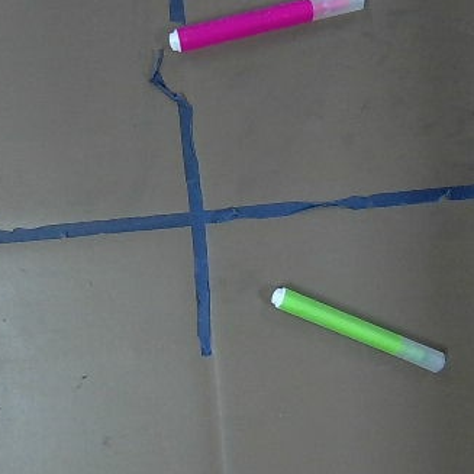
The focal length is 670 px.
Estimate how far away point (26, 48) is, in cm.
46.5
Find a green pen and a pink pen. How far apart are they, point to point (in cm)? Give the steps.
Green pen: at (289, 300), depth ~ 47.9 cm
Pink pen: at (189, 38), depth ~ 45.5 cm
Difference in the image plane ~ 19.3 cm
Depth difference = 47.9 - 45.5 = 2.4 cm
Straight-line distance = sqrt(difference in the image plane**2 + depth difference**2) = sqrt(19.3**2 + 2.4**2) = 19.4 cm
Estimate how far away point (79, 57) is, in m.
0.467
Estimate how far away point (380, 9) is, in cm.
46.4
